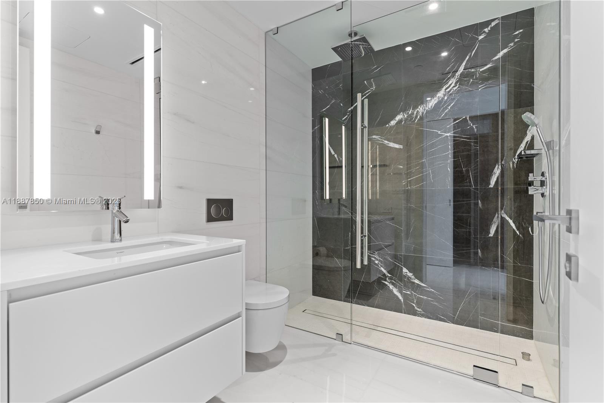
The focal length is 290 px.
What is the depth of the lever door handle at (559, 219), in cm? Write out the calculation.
Opposite edges: (532, 218), (578, 222)
Physical span ≈ 10.0 cm
Span in pixels = √((578 - 532)² + (222 - 218)²) = 46 px
Distance from the camera = focal length × physical span / span in pixels = 290 × 10.0 / 46 = 63.0 cm
